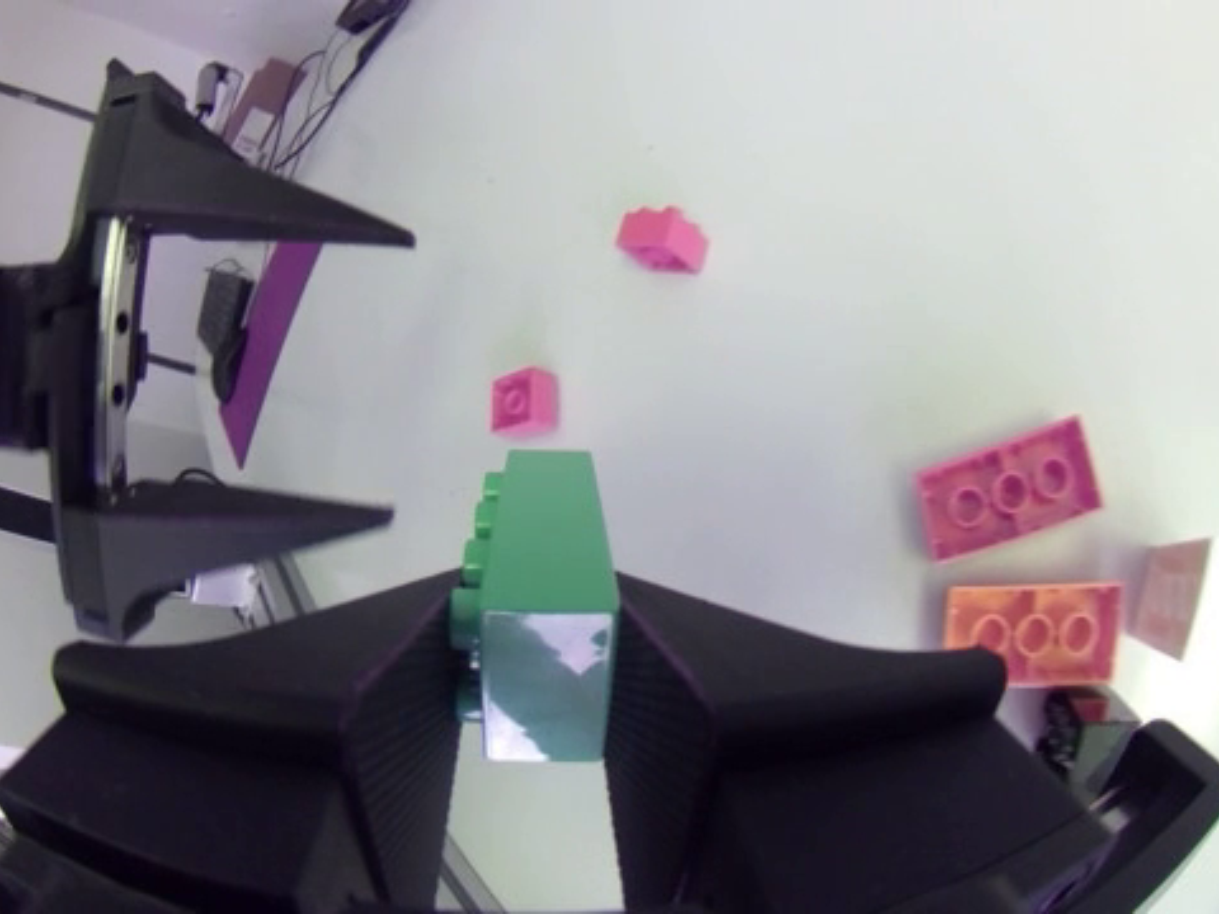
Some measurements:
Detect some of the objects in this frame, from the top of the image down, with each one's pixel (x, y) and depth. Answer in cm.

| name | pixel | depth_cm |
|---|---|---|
| pink toy brick | [669, 239] | 24.4 |
| pink toy brick | [526, 399] | 30.2 |
| pink toy brick | [1032, 511] | 12.9 |
| black plastic part | [120, 557] | 11.4 |

